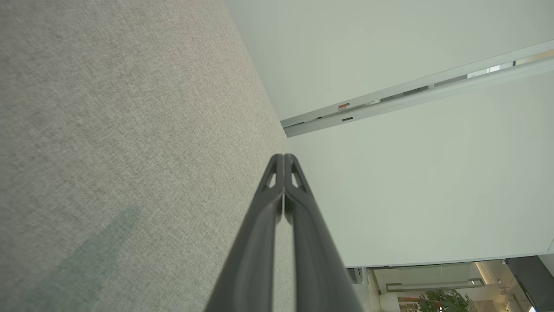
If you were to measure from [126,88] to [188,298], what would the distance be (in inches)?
6.50

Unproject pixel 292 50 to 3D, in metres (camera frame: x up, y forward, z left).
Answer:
(0.290, 0.620, -0.044)

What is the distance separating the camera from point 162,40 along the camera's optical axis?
0.631ft

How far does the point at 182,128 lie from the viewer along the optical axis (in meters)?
0.189

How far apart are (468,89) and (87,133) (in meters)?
0.806

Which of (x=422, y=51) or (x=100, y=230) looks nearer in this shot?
(x=100, y=230)

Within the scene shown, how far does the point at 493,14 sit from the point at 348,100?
1.302 feet

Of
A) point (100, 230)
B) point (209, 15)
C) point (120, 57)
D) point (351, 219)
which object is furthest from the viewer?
point (351, 219)

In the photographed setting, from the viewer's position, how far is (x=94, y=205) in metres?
0.119

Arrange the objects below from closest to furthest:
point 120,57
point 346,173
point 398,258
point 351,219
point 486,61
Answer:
point 120,57 → point 486,61 → point 346,173 → point 351,219 → point 398,258

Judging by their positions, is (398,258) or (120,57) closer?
(120,57)

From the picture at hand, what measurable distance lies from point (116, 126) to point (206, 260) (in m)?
0.128

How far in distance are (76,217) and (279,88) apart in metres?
0.642

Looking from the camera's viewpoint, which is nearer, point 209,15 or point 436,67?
point 209,15

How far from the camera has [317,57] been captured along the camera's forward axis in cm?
61.6

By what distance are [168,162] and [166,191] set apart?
0.91 inches

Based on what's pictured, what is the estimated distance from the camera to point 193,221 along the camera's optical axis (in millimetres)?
177

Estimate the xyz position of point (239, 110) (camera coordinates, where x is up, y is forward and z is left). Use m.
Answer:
(0.052, 0.285, 0.051)

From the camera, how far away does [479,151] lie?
651 millimetres

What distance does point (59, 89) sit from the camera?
11.4cm

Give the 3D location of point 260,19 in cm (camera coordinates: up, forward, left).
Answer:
(36.6, 58.8, 4.8)

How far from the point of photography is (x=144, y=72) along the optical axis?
0.167m

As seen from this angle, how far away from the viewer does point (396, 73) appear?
59.8 centimetres
